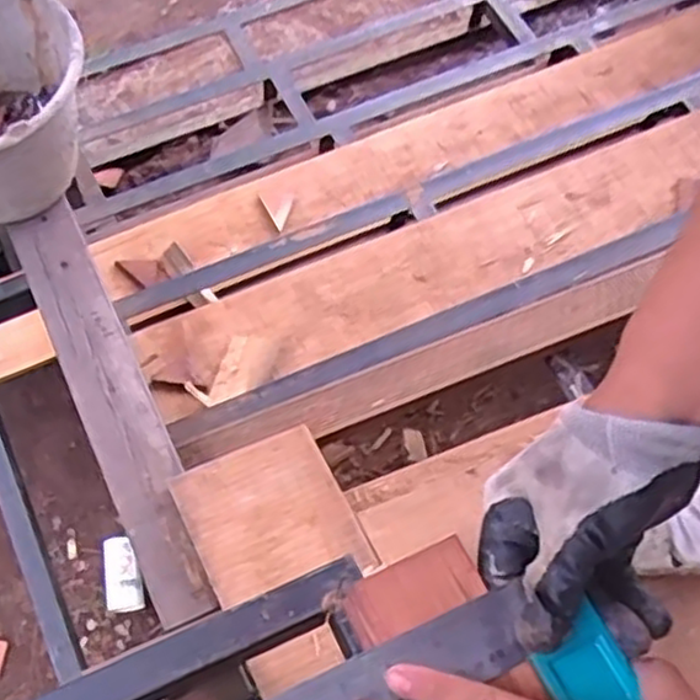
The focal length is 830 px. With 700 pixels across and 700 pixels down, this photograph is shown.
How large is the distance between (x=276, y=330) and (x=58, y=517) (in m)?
0.617

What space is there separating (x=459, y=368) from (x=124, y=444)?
0.466 metres

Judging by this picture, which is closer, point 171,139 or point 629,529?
point 629,529

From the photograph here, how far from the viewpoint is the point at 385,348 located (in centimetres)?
120.3

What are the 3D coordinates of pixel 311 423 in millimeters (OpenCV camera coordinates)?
(-53, 99, 1113)

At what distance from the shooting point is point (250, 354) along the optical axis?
130.0 cm

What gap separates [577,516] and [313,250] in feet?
3.660

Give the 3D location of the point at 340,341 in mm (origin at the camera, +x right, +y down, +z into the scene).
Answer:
(-19, -12, 1334)

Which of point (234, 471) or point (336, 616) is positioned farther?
point (234, 471)

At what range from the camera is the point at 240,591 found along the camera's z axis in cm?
90.2

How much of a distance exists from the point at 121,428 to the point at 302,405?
260 millimetres

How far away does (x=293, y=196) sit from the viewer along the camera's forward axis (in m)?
1.588

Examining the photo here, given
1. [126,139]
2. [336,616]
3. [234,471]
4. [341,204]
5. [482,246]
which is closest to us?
[336,616]

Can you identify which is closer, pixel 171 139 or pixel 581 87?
pixel 581 87

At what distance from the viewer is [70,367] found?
1.007 meters

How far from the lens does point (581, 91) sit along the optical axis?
1.756 metres

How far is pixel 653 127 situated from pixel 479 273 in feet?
1.501

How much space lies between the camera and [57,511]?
1.559 metres

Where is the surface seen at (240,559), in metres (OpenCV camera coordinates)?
(-0.124, 0.236, 0.920)

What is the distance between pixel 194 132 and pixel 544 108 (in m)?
0.770

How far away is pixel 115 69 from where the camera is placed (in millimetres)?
2004

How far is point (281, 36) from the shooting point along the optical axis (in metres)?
2.109

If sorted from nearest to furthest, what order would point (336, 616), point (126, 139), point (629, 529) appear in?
1. point (629, 529)
2. point (336, 616)
3. point (126, 139)
